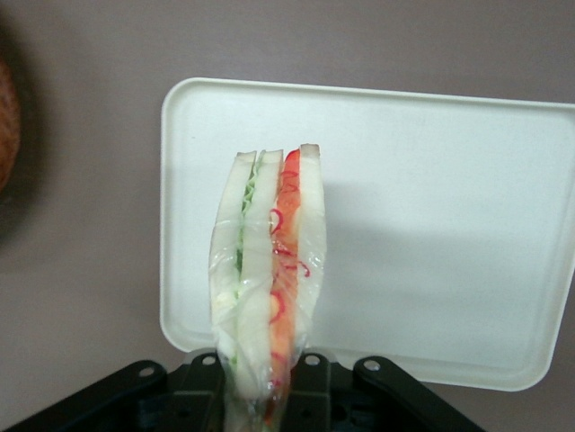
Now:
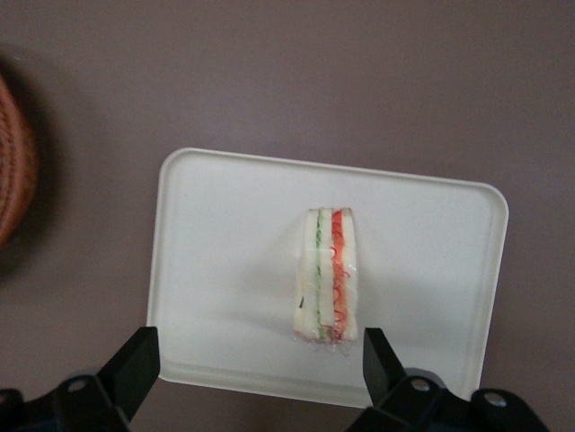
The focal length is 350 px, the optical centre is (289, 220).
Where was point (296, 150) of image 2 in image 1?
[327, 75]
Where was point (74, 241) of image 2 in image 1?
[71, 199]
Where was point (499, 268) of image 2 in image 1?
out of view
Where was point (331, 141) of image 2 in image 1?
[371, 60]
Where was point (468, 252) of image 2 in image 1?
[545, 194]
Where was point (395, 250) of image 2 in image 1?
[452, 195]
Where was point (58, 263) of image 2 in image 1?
[57, 225]
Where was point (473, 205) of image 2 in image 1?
[554, 134]
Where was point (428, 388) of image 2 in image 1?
on the gripper
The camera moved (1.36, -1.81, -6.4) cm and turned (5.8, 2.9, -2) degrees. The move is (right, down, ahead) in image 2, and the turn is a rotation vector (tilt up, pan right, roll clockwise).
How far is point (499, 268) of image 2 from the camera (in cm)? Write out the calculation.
Match in image 1: out of view, so can't triangulate
Depth ≈ 37.5 cm
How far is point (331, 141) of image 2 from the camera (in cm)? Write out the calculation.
Match in image 1: (371, 60)
Lens distortion: small
Without the rotation = (371, 60) rotated by (-5.8, -2.9, 2) degrees = (354, 105)
Disparity in y = 105 − 141 = -36 px
Pixels from centre = 105 − 220 = -115 px
Depth = (focal length × move down − pixels from centre × move ahead) / disparity = (350 × (-1.81) − (-115) × (-6.4)) / (-36) = (-633.5 − 736) / (-36) = -1369.5 / (-36) = 38.0 cm
